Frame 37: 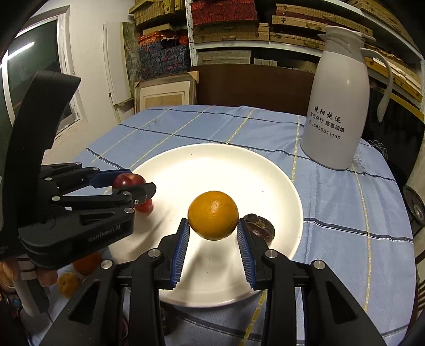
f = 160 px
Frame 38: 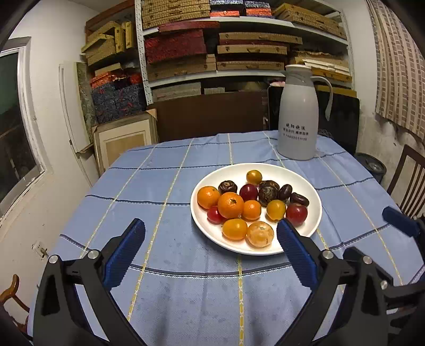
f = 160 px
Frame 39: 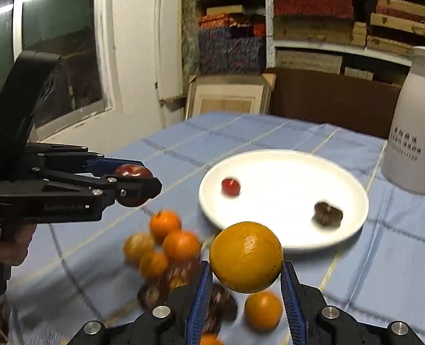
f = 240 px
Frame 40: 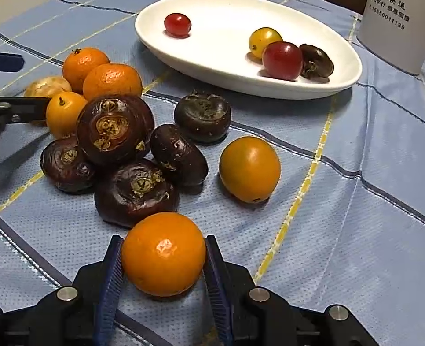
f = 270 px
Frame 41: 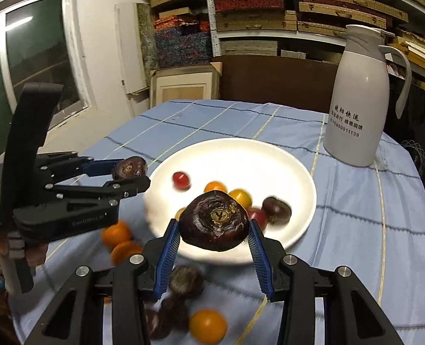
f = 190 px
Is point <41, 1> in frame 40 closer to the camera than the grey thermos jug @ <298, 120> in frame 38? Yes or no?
no
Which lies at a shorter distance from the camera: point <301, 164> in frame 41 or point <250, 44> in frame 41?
point <301, 164> in frame 41
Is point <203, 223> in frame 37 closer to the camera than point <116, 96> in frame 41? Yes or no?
yes
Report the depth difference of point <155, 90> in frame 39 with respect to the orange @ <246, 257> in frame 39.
~56.6 inches
